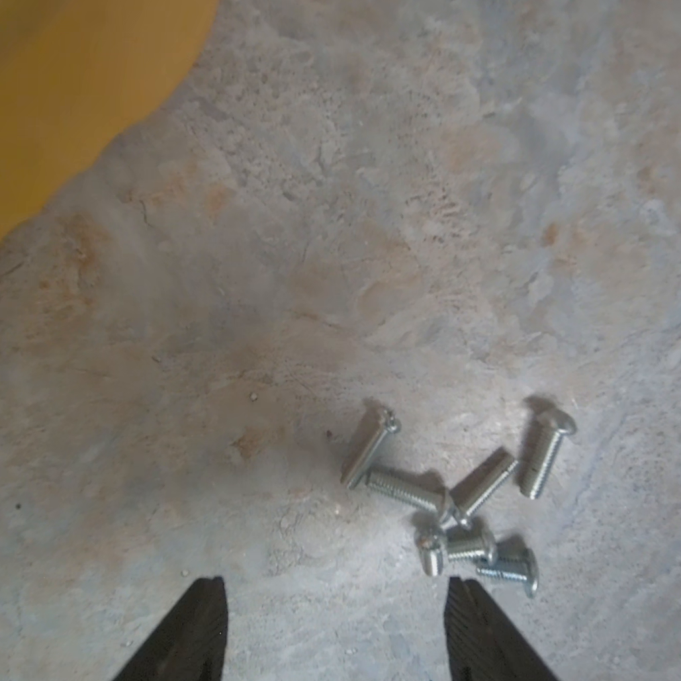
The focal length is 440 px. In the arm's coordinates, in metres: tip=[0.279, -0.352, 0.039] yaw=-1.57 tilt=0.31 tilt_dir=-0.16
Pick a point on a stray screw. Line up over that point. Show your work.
Stray screw: at (393, 486)
Where the gripper would land: (335, 527)
Offset right in the image ≈ 0.015 m
Offset up in the image ≈ 0.010 m
Image right, in the arm's axes = (cos(yaw), sin(yaw)) = (cos(-1.57), sin(-1.57)) = (0.001, -1.000)
Image up, in the arm's axes = (-sin(yaw), cos(yaw)) = (1.000, 0.001)
Move = offset right × image right + offset up × image up = 0.015 × (0.001, -1.000) + 0.010 × (1.000, 0.001) = (0.010, -0.015) m
New position = tip + move = (0.279, -0.352) + (0.010, -0.015) = (0.289, -0.367) m
Distance to move = √(0.010² + (-0.015)²) = 0.018 m
Lined up before the move (within 0.02 m)? 0.018 < 0.02, so yes
